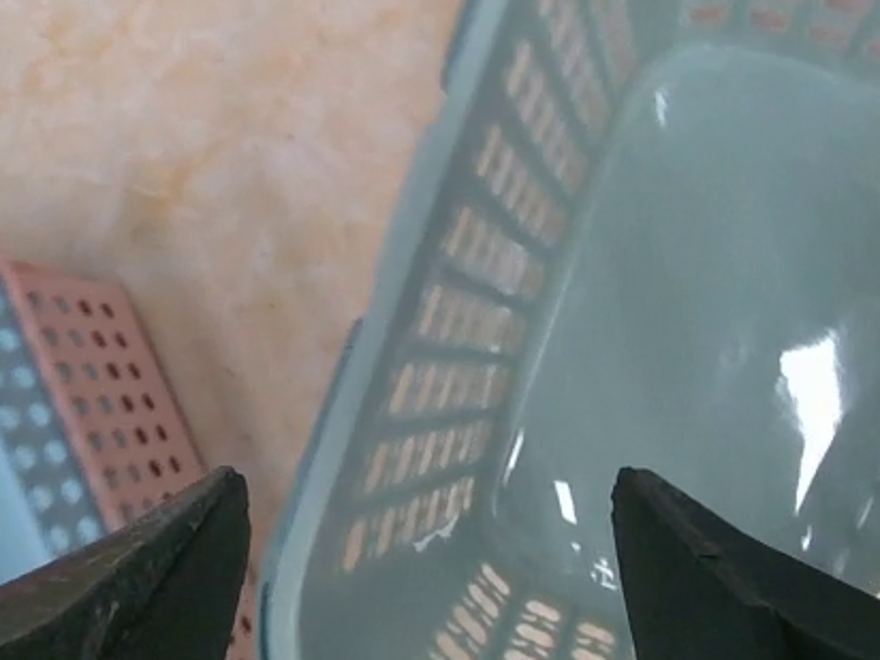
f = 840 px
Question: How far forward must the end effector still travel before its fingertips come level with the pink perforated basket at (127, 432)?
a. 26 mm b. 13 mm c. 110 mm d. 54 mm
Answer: c. 110 mm

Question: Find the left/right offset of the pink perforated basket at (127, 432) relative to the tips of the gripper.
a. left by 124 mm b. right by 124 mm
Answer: a. left by 124 mm

